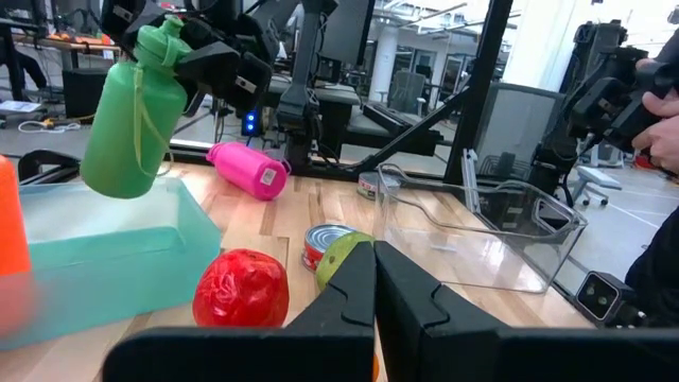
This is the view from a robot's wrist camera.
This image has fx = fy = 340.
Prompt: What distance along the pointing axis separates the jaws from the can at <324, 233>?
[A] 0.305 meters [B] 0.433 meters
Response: A

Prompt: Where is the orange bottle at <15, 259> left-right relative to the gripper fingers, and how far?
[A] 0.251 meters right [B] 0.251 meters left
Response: B

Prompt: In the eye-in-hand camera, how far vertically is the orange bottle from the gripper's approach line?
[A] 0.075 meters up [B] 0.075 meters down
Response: B

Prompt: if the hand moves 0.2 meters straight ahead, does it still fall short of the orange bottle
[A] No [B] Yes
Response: A

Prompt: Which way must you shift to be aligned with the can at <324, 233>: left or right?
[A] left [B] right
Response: A

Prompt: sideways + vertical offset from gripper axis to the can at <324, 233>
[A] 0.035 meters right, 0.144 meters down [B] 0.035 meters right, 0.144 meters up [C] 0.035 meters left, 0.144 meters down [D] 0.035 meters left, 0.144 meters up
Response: C

